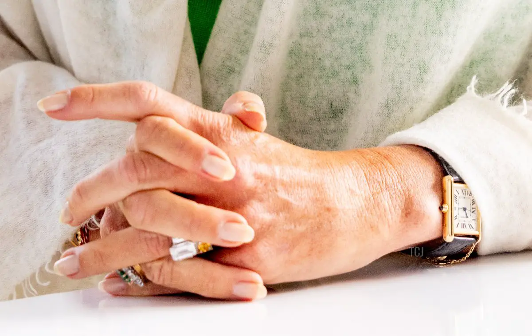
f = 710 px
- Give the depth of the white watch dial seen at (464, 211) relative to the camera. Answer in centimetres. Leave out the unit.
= 33
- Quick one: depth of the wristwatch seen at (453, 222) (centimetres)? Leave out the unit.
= 33
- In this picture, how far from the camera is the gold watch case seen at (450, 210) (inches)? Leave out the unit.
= 13
